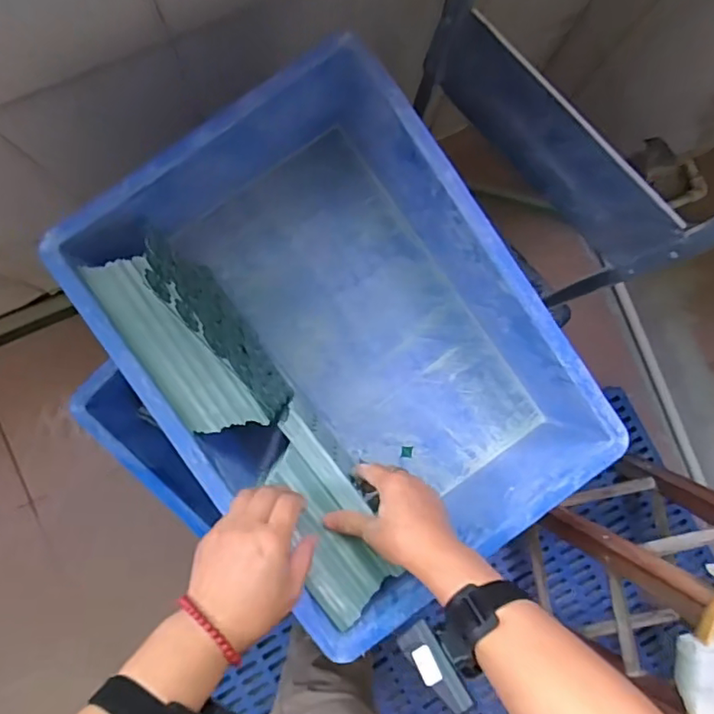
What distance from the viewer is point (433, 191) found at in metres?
0.559

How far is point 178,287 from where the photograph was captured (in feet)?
1.728

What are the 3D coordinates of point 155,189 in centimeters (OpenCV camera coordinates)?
(-18.4, -15.4, 52.9)

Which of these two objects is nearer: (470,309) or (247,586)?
(247,586)

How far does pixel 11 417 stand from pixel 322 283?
83.2 centimetres

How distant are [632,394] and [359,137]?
862mm

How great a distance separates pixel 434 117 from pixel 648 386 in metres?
0.694

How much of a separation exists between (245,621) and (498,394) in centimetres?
41.3

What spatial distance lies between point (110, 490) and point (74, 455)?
107mm

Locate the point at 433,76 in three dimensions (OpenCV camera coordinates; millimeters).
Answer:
(91, -332, 683)

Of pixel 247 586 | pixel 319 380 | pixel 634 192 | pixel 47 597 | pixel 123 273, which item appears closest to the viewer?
pixel 247 586

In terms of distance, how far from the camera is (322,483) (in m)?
0.541

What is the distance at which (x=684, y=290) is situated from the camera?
1323 millimetres

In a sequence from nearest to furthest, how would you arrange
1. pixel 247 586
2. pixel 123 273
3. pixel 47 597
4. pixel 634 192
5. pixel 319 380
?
pixel 247 586
pixel 123 273
pixel 634 192
pixel 319 380
pixel 47 597

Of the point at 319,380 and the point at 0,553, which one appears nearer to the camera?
the point at 319,380

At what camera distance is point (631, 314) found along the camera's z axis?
3.837 ft

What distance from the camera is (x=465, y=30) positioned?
0.589m

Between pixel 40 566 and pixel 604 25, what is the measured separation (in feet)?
4.545

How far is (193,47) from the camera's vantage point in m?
0.580

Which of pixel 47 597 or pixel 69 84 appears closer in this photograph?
pixel 69 84

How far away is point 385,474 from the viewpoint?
53.2 centimetres

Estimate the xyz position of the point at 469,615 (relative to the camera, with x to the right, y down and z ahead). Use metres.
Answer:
(0.081, 0.185, 0.413)

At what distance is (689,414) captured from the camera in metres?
1.181
